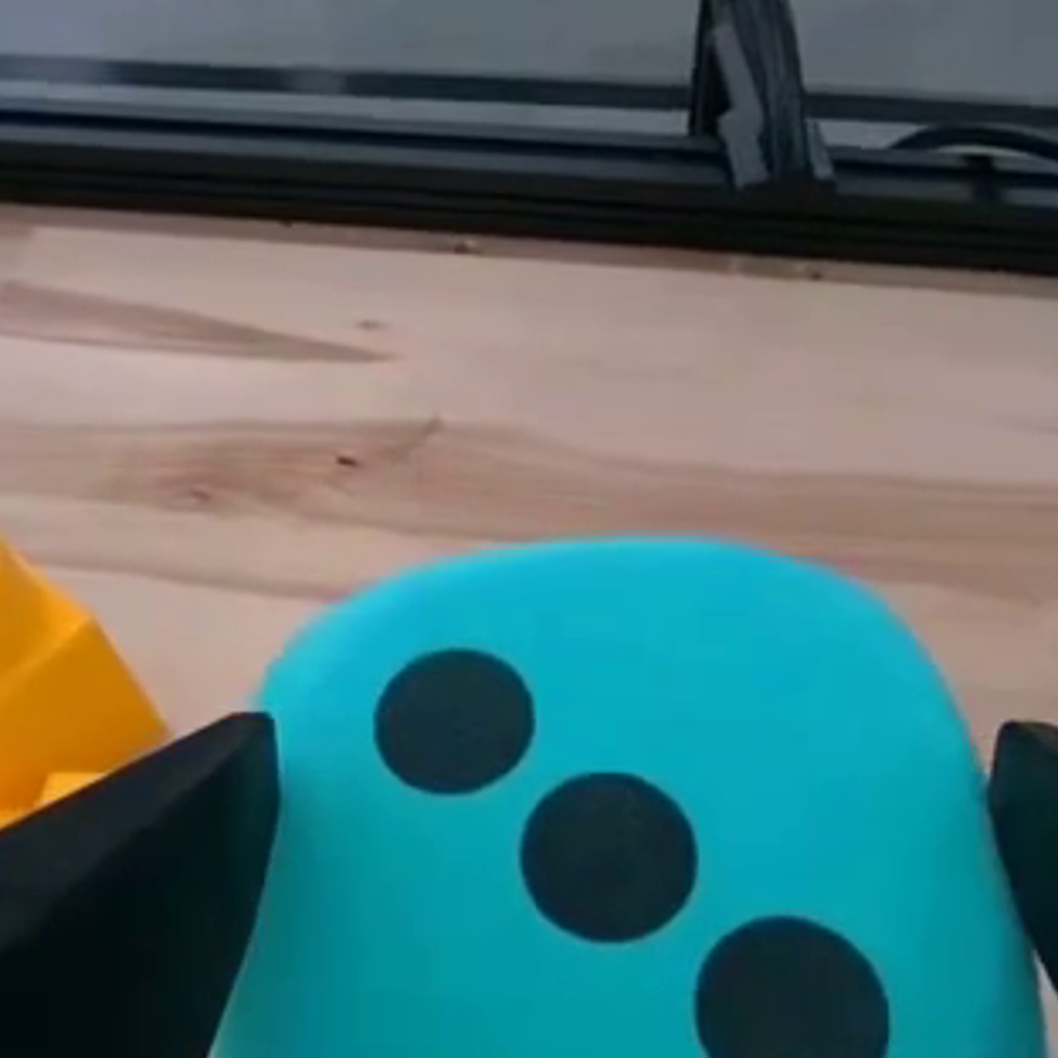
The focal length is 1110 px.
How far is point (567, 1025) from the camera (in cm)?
9.8
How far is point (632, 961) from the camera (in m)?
0.100
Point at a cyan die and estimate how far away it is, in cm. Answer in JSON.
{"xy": [618, 876], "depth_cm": 10.4}
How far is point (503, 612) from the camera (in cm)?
12.0
